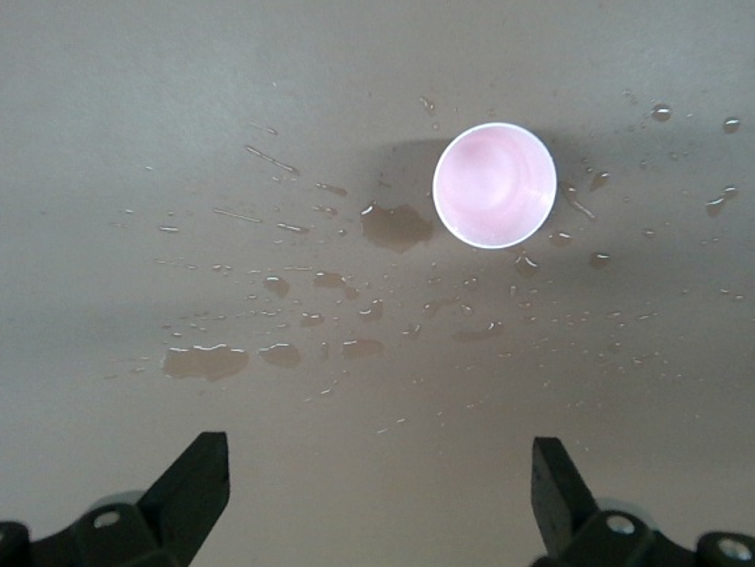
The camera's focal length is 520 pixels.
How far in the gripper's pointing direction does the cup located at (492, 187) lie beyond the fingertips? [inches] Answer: around 9.2 in
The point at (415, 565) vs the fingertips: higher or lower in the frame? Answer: lower
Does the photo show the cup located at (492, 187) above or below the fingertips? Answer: above
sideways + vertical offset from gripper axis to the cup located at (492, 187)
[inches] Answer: 2.7 in right, 4.1 in up
